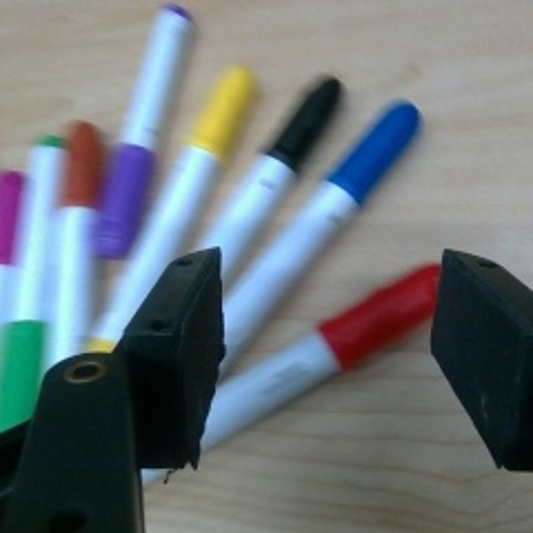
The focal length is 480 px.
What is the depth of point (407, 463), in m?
0.144
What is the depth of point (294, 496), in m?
0.145
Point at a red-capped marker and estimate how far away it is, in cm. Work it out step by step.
Pixel: (349, 338)
Edge pixels: (308, 335), (331, 375)
Span in pixels = √((331 - 308)² + (375 - 335)²) = 46 px
True span ≈ 1.4 cm
Distance = focal length × true span / span in pixels = 480 × 1.4 / 46 = 14.6 cm
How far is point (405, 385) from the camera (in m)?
0.153
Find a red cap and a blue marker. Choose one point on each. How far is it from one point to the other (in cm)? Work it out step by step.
Red cap: pixel (398, 307), depth ≈ 15.1 cm
Blue marker: pixel (260, 289), depth ≈ 16.2 cm
Difference in the image plane ≈ 4.4 cm
Depth difference = 16.2 - 15.1 = 1.1 cm
Total distance = √(difference in the image plane² + depth difference²) = √(4.4² + 1.1²) = 4.5 cm
